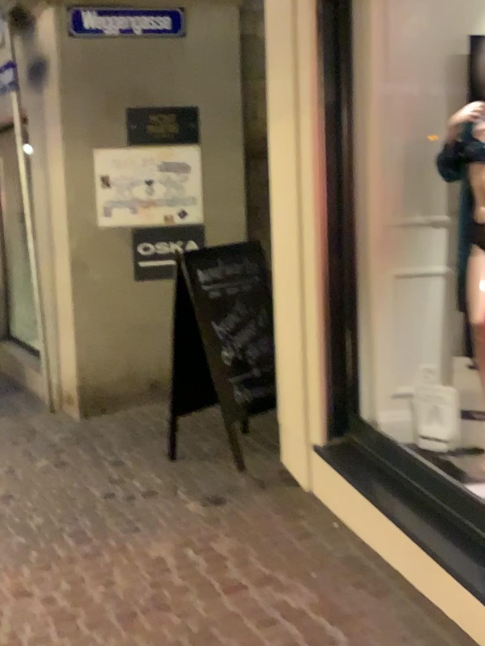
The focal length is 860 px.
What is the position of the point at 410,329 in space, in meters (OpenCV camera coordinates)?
(0.78, 0.03, 4.06)

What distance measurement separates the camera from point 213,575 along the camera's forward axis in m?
3.43

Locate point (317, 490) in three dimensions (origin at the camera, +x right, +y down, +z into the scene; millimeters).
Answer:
(345, 767, 4003)

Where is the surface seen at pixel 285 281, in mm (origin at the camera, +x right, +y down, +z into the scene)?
(220, -214, 4394)

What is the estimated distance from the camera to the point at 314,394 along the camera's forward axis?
166 inches

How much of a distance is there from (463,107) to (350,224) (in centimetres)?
76

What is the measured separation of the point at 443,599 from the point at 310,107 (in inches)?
87.1

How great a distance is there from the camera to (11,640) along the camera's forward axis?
9.76 feet

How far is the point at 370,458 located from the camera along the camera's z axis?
12.5 ft

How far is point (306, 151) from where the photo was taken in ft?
13.2

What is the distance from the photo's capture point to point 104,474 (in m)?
4.93

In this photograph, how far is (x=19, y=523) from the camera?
13.8 ft

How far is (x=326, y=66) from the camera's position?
3.95m

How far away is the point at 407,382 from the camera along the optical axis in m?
4.09
